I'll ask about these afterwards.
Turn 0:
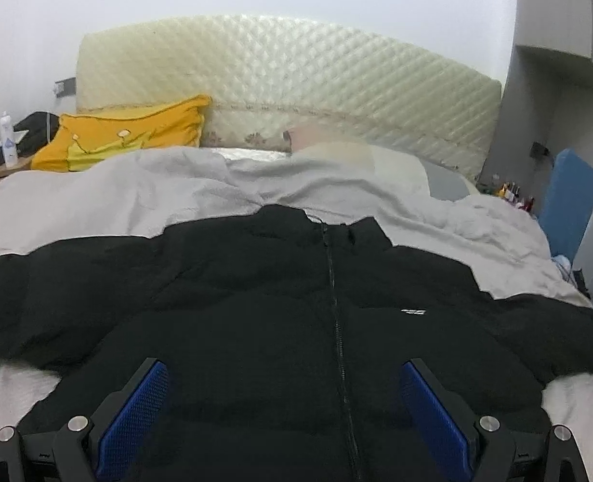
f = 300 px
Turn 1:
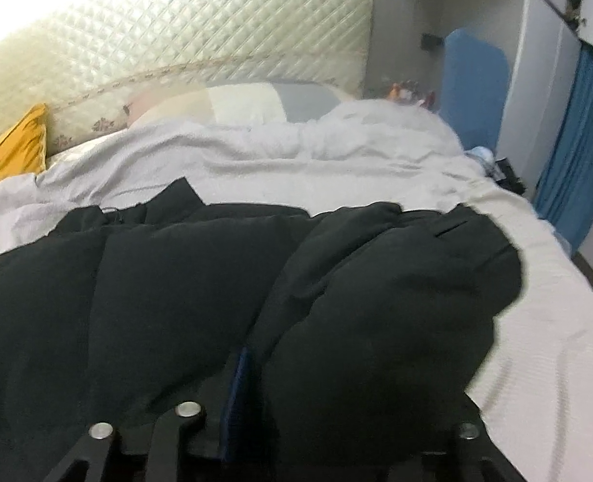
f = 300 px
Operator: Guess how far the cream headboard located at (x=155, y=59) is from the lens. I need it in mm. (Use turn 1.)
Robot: ~755 mm.
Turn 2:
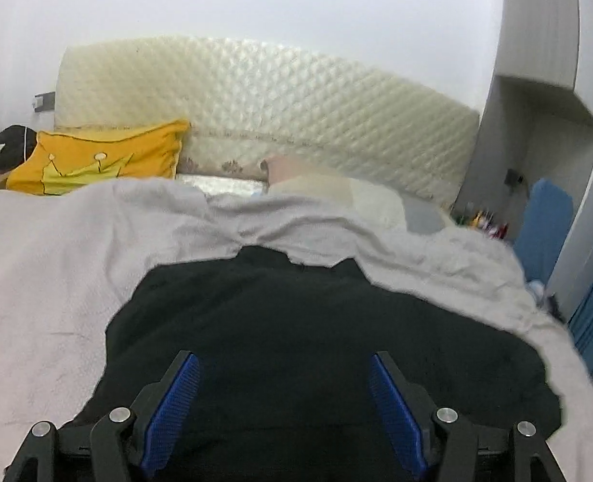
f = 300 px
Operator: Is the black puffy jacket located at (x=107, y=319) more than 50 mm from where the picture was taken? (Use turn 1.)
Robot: Yes.
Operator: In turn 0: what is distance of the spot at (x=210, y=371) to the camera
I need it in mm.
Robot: ~232 mm.
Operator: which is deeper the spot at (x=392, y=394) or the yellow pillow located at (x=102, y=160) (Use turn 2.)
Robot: The yellow pillow located at (x=102, y=160).
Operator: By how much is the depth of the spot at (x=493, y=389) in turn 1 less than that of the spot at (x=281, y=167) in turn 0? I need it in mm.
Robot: 385 mm.
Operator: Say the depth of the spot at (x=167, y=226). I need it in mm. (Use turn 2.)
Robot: ~515 mm.
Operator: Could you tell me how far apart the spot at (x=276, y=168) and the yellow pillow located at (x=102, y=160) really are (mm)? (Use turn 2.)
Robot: ~567 mm.
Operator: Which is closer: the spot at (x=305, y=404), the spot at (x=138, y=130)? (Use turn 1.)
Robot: The spot at (x=305, y=404).
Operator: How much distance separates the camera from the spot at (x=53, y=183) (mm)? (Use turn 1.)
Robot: ~407 mm.
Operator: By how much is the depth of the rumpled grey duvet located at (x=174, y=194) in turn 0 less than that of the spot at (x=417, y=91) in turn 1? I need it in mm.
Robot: 649 mm.
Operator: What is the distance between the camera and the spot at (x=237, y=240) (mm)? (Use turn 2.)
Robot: ~563 mm.
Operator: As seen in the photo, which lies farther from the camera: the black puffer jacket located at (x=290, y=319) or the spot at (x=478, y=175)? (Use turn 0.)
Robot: The spot at (x=478, y=175).
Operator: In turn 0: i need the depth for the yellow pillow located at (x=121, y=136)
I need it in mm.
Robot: ~813 mm.
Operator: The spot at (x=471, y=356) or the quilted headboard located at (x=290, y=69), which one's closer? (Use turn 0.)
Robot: The spot at (x=471, y=356).
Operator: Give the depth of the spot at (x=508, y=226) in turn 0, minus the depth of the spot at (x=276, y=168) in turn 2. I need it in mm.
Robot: -245 mm.
